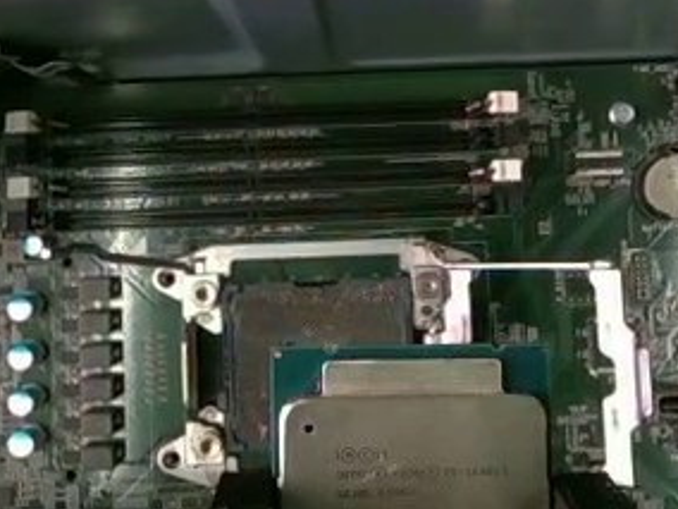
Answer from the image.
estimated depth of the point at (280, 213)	299mm
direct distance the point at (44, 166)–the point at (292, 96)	81mm
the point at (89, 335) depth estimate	301mm
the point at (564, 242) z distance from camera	298mm
